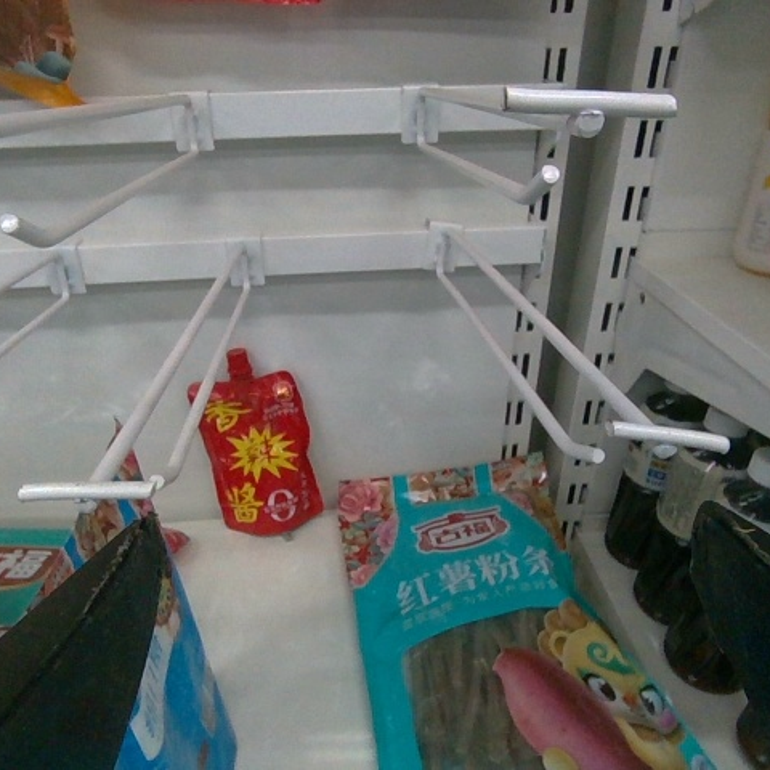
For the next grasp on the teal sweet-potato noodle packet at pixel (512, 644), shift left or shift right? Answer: right
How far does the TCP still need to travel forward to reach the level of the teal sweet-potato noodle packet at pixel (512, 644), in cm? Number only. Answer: 21.2
